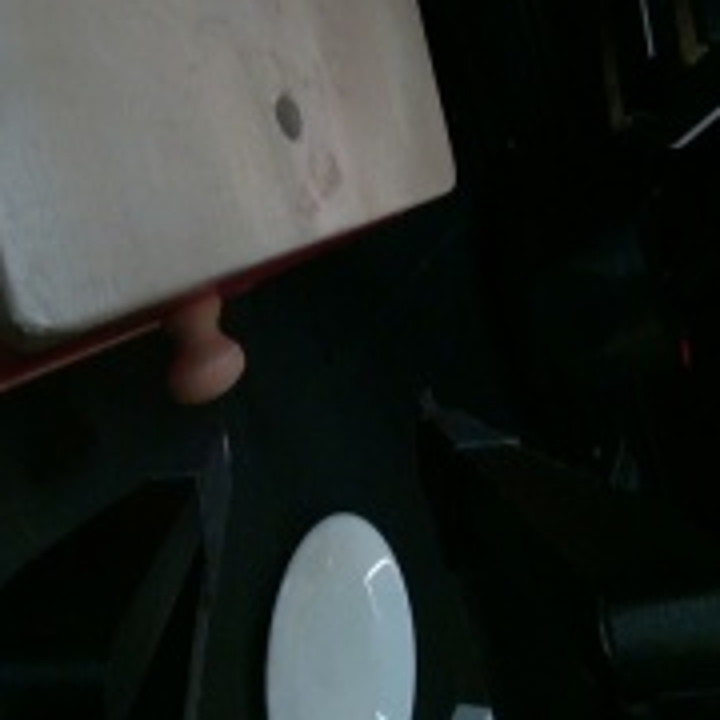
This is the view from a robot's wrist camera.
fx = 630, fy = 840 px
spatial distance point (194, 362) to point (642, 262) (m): 0.357
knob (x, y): (206, 370)
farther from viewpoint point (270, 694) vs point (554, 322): point (554, 322)
